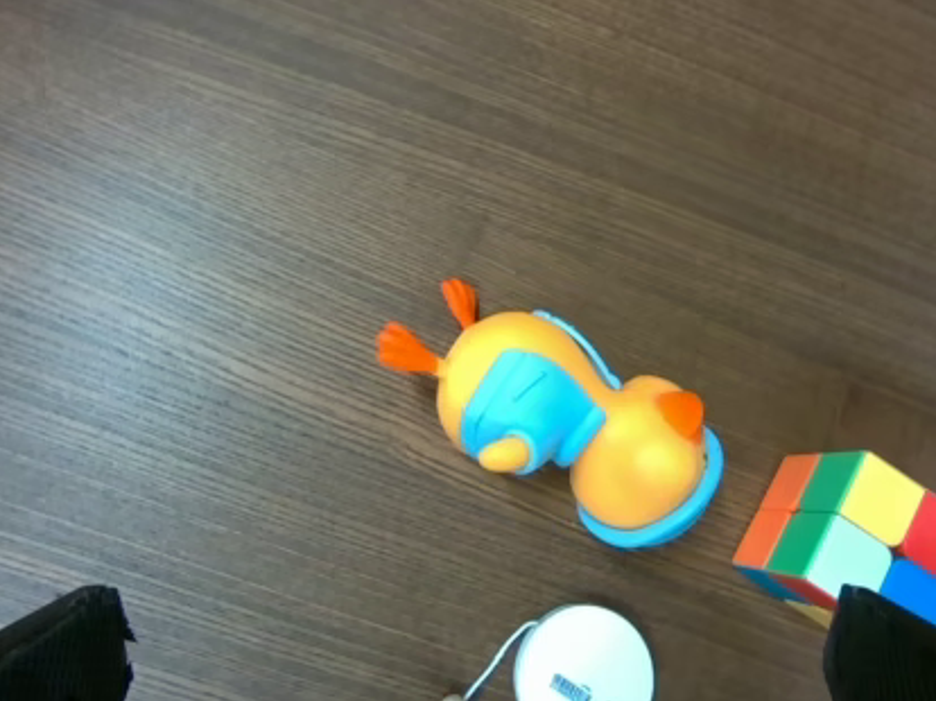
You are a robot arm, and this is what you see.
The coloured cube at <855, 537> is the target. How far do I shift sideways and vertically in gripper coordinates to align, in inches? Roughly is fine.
Move 5 in to the right and 3 in down.
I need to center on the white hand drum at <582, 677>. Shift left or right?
I'd say right.
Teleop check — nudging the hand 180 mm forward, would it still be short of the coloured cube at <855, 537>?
no
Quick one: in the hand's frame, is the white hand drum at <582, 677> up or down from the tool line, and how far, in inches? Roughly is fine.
You'd move 5 in down.
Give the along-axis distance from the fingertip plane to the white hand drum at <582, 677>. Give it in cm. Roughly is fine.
Approx. 11 cm.
